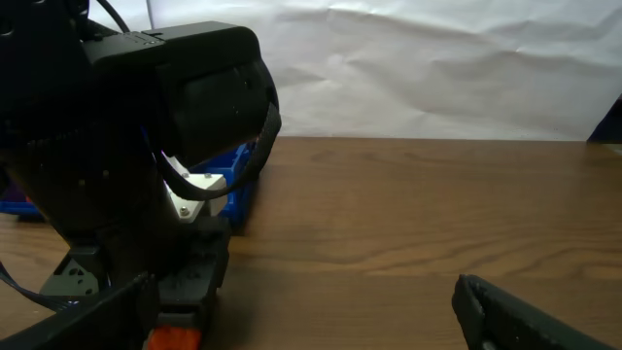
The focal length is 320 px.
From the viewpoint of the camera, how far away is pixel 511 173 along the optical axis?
51.0cm

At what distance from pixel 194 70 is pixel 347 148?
0.449 m

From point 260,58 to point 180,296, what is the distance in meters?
0.143

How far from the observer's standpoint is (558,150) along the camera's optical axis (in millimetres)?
589

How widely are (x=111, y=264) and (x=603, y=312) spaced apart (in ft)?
1.305

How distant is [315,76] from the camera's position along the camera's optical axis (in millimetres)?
555

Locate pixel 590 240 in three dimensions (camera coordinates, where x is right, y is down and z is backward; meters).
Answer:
(0.330, 0.073, -0.371)

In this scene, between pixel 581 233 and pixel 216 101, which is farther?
pixel 581 233

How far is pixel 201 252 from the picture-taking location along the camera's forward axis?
0.678 feet

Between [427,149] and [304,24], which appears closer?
[304,24]

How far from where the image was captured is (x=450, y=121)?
59.8cm

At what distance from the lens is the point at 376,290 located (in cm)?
30.5

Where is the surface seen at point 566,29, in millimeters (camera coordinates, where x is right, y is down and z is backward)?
(418, -241, -514)

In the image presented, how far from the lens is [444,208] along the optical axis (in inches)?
16.65

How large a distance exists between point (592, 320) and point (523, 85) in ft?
1.397

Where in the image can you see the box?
(174, 339)

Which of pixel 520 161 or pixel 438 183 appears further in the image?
pixel 520 161

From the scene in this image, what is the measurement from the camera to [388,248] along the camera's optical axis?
356 mm
